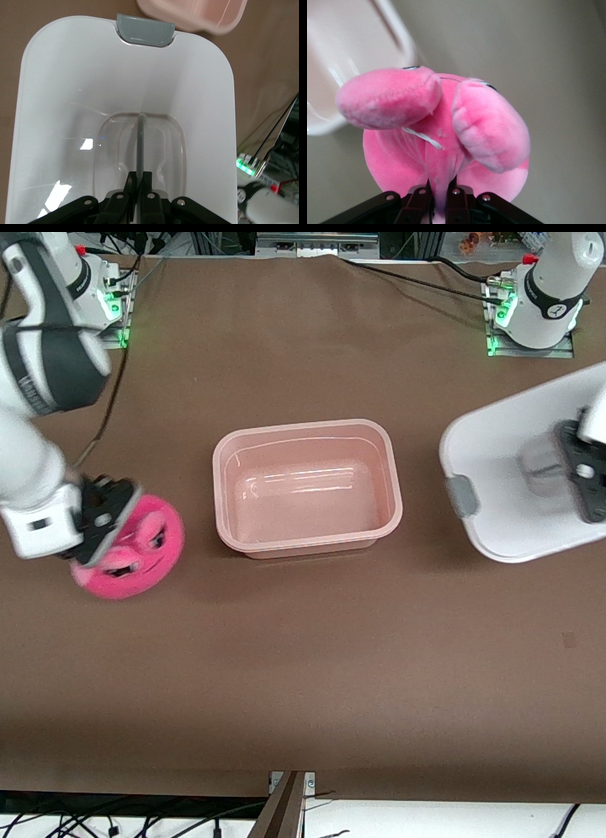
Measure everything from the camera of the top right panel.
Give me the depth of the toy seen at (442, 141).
Its depth is about 135 mm.

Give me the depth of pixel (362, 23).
Its depth is about 384 mm.

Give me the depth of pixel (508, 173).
Its depth is about 153 mm.

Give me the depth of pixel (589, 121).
Its depth is about 386 mm.

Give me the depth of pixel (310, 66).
Its depth is about 386 mm.

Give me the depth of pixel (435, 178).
Its depth is about 127 mm.

